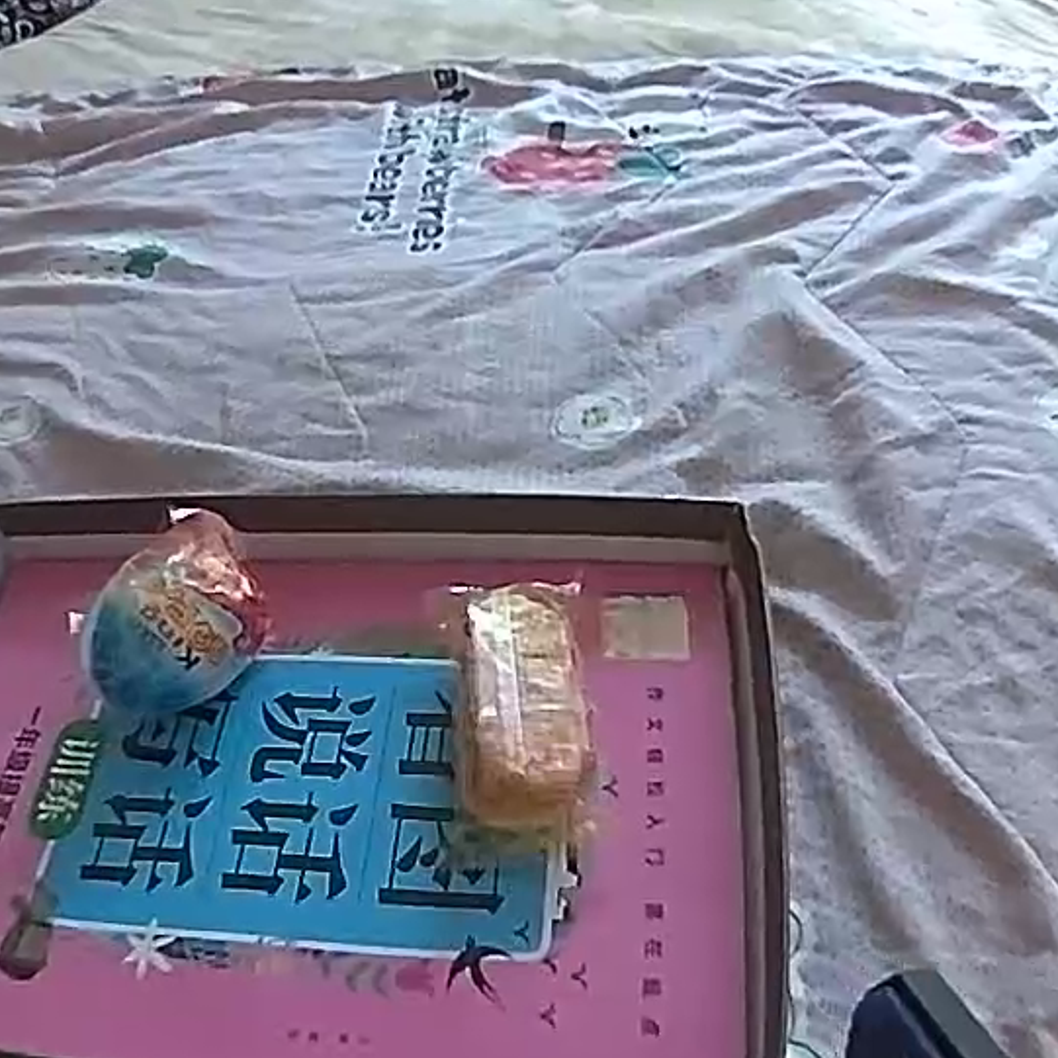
Operator: Suppose you stand behind the camera facing the same way. Which shoulder, left or right, is the round wrapped snack closer to?
A) right
B) left
Robot: B
Operator: Sliding the wrapped cake bar away from the round wrapped snack? Push it left or right, as the camera sees it?
A) left
B) right
Robot: B
